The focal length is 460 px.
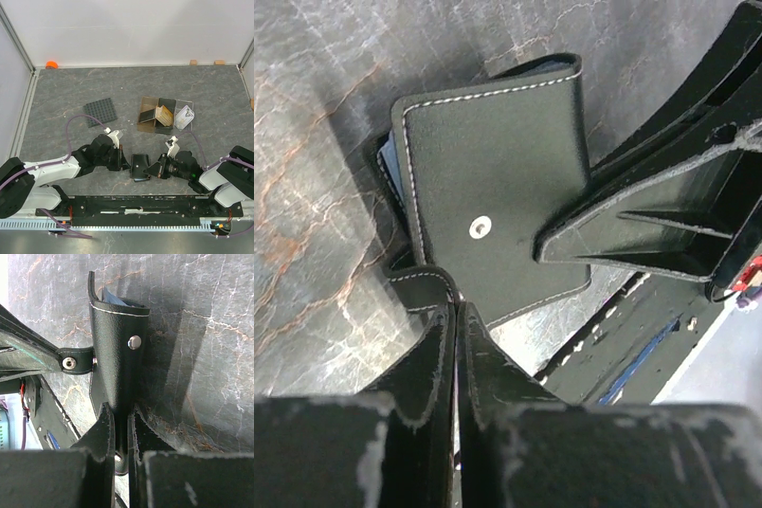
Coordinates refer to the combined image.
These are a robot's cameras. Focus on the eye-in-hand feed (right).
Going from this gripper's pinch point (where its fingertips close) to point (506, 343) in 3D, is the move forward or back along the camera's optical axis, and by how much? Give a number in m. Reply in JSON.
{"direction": "forward", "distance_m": 0.078}

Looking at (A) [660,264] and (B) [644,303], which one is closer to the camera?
(A) [660,264]

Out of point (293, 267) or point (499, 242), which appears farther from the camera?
point (499, 242)

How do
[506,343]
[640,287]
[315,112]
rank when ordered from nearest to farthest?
[315,112] < [506,343] < [640,287]

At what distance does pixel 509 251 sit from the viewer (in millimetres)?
178

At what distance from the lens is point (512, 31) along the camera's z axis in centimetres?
18.3

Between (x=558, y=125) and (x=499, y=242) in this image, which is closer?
(x=558, y=125)

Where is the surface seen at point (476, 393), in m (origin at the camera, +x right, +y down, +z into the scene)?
(-0.005, 0.024, 0.077)

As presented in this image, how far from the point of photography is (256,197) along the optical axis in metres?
0.13

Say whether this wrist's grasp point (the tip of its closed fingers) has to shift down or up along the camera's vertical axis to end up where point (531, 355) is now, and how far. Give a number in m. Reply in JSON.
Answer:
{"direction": "down", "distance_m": 0.035}

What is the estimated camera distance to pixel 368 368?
0.17m

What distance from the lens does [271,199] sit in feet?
0.43

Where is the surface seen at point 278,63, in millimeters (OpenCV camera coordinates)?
(-66, -55, 125)

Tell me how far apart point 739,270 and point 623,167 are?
0.06m

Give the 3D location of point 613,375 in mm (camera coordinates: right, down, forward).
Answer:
(70, 82, 315)

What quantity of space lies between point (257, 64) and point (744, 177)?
6.95 inches

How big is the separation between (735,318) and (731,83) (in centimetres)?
33.1

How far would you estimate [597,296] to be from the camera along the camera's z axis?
277 millimetres

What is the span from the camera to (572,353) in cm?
27.2

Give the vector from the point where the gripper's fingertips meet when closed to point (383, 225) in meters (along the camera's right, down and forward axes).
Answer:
(-0.028, -0.029, 0.014)

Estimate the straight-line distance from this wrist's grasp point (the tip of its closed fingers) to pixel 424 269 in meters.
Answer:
0.02

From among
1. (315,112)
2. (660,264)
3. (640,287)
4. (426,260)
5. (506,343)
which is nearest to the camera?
(315,112)

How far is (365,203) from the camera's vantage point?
6.10 inches

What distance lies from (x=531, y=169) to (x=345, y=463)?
138mm

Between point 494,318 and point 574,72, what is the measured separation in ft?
0.33

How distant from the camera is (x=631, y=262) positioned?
19.9 centimetres

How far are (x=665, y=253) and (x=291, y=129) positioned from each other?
0.519ft
